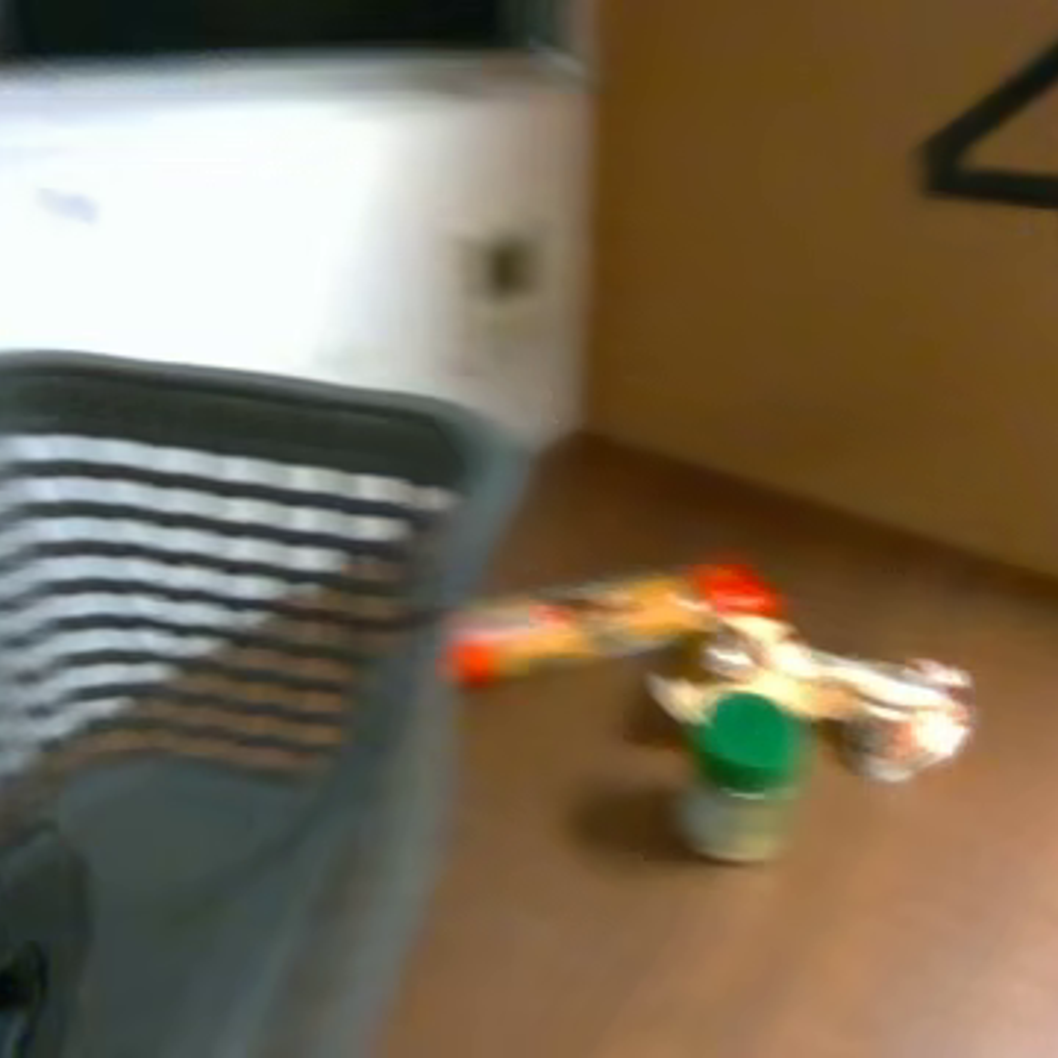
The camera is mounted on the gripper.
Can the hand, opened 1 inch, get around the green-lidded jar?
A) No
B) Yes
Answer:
A)
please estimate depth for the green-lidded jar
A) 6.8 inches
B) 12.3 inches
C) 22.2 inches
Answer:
C)
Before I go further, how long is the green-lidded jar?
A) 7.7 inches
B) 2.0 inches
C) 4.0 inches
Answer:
C)
